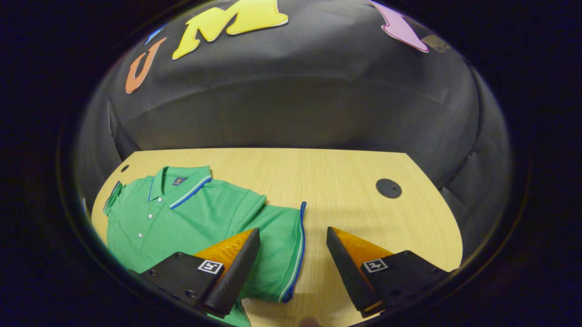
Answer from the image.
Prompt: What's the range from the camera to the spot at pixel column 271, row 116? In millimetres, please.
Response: 303 millimetres or so.

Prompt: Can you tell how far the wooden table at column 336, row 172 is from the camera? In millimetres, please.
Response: The camera is 265 millimetres from the wooden table at column 336, row 172.

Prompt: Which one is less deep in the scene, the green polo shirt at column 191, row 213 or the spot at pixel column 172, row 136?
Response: It looks like the green polo shirt at column 191, row 213 is nearer.

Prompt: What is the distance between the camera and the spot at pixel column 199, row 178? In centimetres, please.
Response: 24.1 centimetres or so.

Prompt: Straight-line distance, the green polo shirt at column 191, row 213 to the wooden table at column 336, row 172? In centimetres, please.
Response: Just about 26.5 centimetres.

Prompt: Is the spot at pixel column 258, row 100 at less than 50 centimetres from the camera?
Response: Yep

